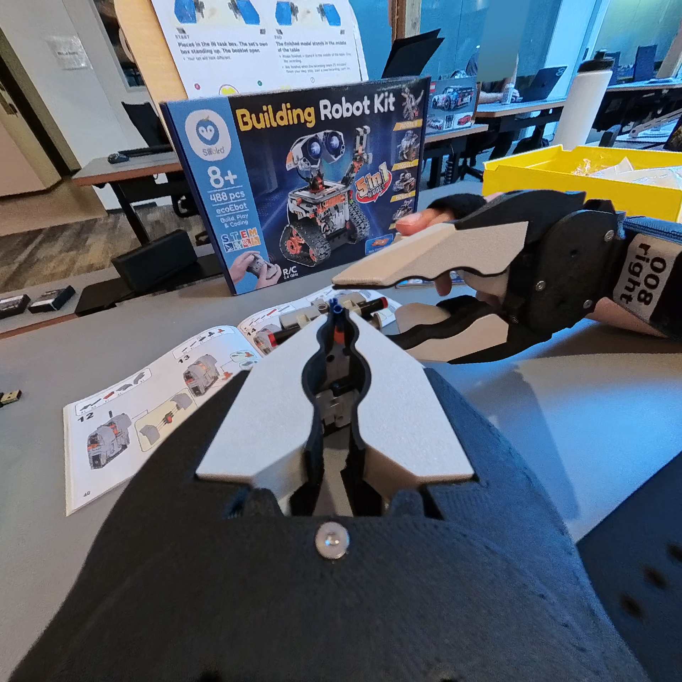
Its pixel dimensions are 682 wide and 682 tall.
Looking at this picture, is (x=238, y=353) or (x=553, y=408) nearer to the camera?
(x=553, y=408)

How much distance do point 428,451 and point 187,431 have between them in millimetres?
62

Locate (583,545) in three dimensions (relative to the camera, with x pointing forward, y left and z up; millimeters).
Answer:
(164, -139, -117)

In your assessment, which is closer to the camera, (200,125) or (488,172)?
(200,125)

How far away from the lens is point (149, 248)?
450mm

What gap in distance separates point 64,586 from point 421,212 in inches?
12.53

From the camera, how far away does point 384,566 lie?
4.7cm

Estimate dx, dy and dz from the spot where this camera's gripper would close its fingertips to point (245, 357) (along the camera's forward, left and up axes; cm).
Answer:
(14.7, 10.0, -3.2)

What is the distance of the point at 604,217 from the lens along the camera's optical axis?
5.87 inches

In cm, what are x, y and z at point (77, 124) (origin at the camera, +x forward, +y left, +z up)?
(312.9, 288.4, 237.2)

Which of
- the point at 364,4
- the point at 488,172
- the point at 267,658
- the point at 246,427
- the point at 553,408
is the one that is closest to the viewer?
the point at 267,658

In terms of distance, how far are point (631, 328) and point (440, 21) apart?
5.427 metres

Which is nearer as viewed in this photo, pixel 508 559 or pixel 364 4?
pixel 508 559

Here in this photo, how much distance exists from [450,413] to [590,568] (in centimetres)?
15.8

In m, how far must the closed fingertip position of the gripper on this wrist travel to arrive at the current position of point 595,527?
0.203

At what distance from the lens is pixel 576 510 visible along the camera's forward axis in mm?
184

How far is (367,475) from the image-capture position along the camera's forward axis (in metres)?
0.073

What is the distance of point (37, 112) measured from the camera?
4065mm

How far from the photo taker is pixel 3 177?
13.049 ft

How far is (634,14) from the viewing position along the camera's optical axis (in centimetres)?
433.1

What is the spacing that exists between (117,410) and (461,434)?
32.2 centimetres

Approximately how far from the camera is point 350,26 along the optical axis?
0.444m

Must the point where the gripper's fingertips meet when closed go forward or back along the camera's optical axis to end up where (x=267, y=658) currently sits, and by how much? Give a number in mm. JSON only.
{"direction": "back", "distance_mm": 114}

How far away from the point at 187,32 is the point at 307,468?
529 millimetres

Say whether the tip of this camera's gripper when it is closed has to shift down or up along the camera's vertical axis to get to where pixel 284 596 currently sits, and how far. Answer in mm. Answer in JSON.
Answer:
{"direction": "down", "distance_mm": 54}

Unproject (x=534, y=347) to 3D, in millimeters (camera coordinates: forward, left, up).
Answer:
(297, -201, -6)

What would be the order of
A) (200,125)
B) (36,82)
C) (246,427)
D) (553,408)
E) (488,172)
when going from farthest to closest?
1. (36,82)
2. (488,172)
3. (200,125)
4. (553,408)
5. (246,427)
